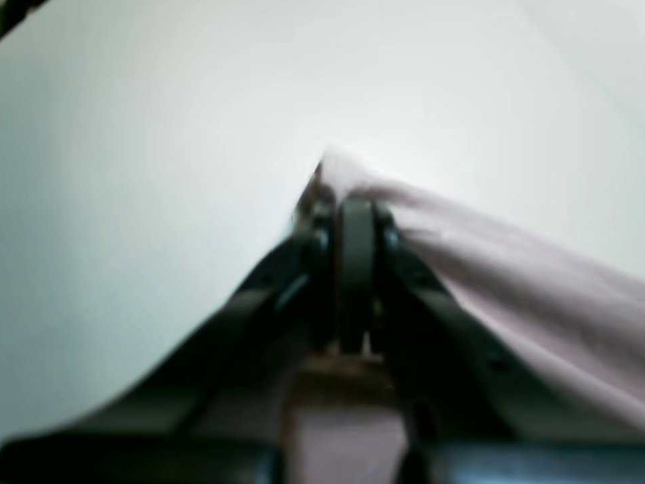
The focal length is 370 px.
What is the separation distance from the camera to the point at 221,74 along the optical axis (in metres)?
0.24

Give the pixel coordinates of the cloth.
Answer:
(578, 316)

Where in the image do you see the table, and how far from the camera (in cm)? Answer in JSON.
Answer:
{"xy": [107, 167], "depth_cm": 19.6}

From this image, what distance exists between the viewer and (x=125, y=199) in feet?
0.62

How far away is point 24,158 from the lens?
191 millimetres

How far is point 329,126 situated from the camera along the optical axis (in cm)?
23.2

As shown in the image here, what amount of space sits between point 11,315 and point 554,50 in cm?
40.6

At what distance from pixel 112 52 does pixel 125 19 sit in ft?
0.11

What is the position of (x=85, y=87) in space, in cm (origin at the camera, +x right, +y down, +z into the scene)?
(-13.6, -8.9, 21.8)

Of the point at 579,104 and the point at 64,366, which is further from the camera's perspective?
the point at 579,104

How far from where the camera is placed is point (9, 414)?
0.461ft

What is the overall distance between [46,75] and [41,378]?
0.17m

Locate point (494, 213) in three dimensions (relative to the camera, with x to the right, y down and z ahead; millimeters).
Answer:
(105, -17, 216)

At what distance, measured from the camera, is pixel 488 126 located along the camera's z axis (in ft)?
0.83

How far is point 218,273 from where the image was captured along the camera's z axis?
177 mm

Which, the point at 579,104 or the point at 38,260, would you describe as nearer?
the point at 38,260

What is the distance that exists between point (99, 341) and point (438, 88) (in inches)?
10.11

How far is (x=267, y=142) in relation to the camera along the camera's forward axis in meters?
0.22
